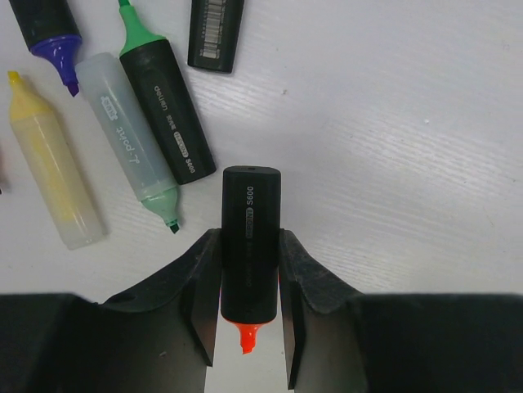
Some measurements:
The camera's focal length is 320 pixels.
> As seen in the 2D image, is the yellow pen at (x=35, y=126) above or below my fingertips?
The yellow pen at (x=35, y=126) appears above the fingertips in the 2D image.
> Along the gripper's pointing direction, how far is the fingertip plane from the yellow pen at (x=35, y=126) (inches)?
2.3 inches along the approach axis.
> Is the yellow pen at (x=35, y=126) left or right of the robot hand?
Left!
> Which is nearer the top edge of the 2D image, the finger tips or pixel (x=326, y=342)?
The finger tips are closer to the top edge than pixel (x=326, y=342).
